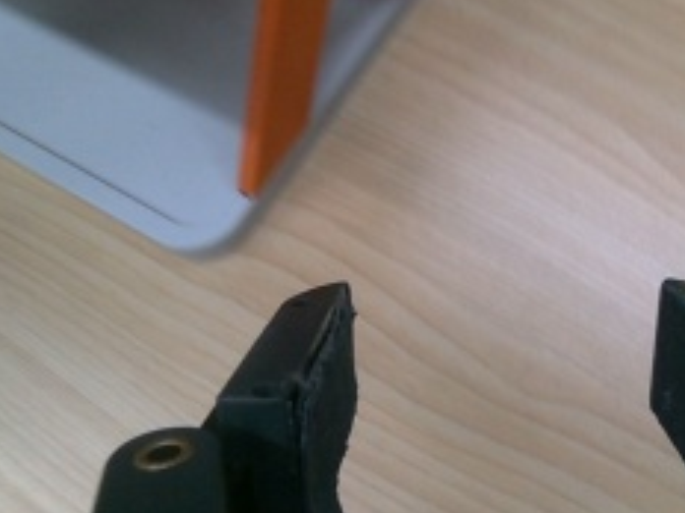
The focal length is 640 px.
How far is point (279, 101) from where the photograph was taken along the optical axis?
228 mm

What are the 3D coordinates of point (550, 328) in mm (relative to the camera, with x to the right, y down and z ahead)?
(76, 26, 225)

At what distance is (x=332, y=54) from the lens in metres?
0.270

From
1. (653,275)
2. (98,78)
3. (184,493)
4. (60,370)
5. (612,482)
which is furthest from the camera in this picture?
(98,78)

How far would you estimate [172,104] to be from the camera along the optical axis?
270 millimetres

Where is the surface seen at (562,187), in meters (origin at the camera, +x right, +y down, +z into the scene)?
(0.086, -0.027, 0.241)

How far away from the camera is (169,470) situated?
67mm

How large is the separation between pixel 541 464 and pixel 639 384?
45 millimetres

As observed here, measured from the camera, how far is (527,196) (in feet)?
0.796

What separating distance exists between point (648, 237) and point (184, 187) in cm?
17.7

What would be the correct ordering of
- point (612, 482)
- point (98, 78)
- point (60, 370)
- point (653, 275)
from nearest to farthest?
point (612, 482), point (653, 275), point (60, 370), point (98, 78)

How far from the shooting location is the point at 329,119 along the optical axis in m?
0.267

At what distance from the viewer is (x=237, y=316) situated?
246 mm

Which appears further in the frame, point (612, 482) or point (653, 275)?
point (653, 275)

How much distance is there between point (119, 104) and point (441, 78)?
129mm

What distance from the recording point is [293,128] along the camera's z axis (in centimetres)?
24.4

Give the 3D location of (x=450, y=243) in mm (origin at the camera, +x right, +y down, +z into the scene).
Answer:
(41, -5, 242)

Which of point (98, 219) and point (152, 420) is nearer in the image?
point (152, 420)

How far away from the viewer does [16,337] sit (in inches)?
10.14

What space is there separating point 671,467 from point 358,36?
0.676 feet

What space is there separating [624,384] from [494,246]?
0.228 feet

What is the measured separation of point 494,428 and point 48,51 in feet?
0.774

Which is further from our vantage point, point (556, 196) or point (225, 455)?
point (556, 196)
